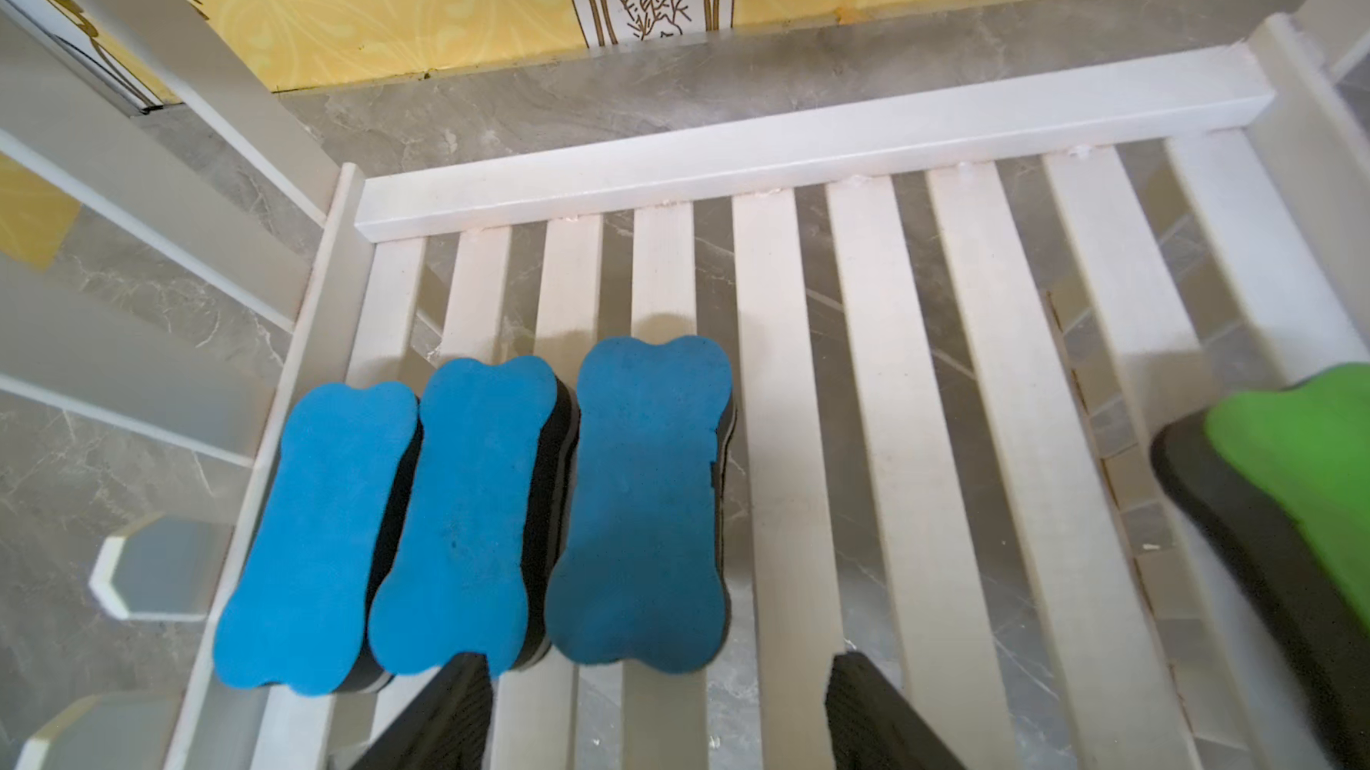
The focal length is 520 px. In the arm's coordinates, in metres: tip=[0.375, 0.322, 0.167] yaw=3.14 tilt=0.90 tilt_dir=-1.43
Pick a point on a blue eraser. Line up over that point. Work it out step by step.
Blue eraser: pixel (636, 594)
Where the gripper would land: (660, 677)
Error right in the picture: about -0.005 m
Error up in the picture: about 0.014 m
Picture right, in the arm's axes = (cos(yaw), sin(yaw)) = (cos(3.14), sin(3.14)) = (-1.000, 0.002)
Picture up, in the arm's axes = (-sin(yaw), cos(yaw)) = (-0.002, -1.000)
Move = error right * picture right + error up * picture up = -0.005 * (-1.000, 0.002) + 0.014 * (-0.002, -1.000) = (0.005, -0.014) m
Goal = tip + move = (0.375, 0.322) + (0.005, -0.014) = (0.380, 0.308) m
Length of the move = sqrt(0.005^2 + (-0.014)^2) = 0.015 m
Already lined up (within 0.02 m)? 0.015 < 0.02, so yes
